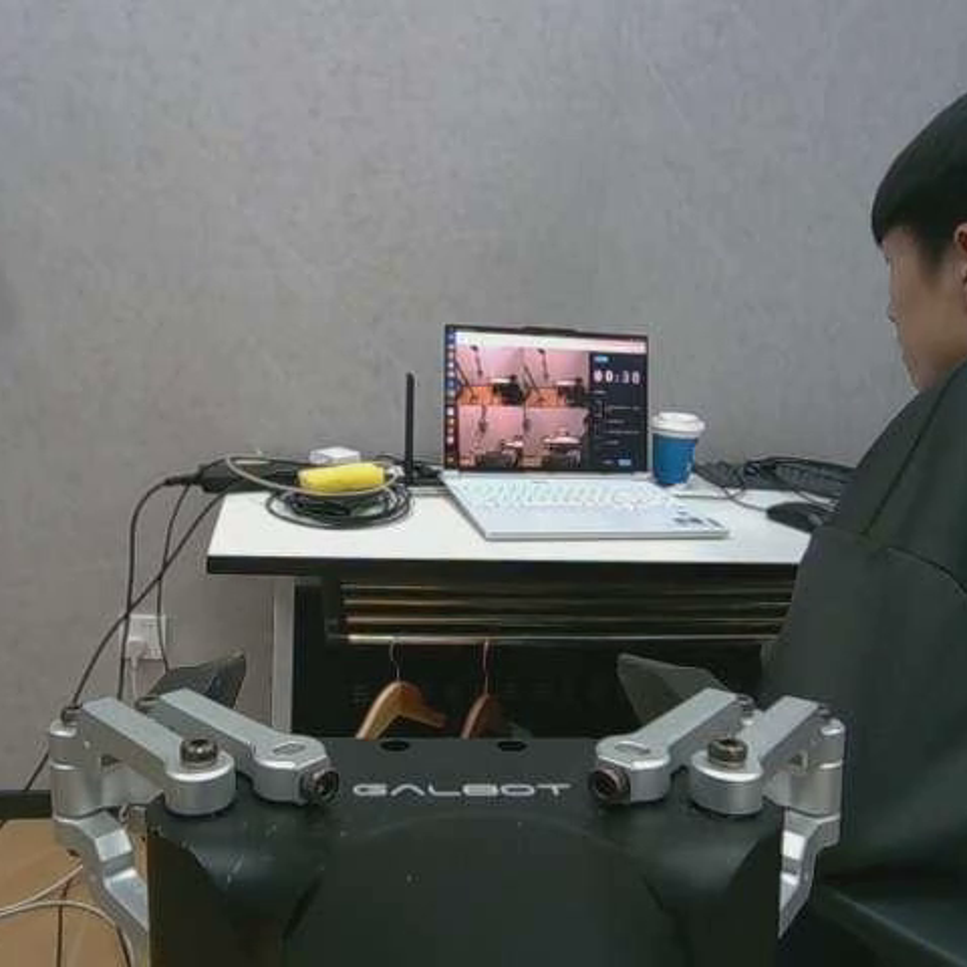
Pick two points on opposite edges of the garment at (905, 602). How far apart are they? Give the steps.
Physical size ≈ 28.4 cm
Opposite edges: (905, 407), (905, 865)
Size in pixels = 865 − 407 = 458 px
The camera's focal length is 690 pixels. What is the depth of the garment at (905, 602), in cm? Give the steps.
Distance from the camera = focal length × physical size ÷ size in pixels = 690 × 28.4 ÷ 458 = 42.8 cm
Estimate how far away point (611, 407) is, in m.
1.085
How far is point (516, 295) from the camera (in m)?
1.166
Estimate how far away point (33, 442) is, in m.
1.126
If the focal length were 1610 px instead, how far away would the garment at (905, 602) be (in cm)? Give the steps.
Distance from the camera = focal length × physical size ÷ size in pixels = 1610 × 28.4 ÷ 458 = 99.8 cm
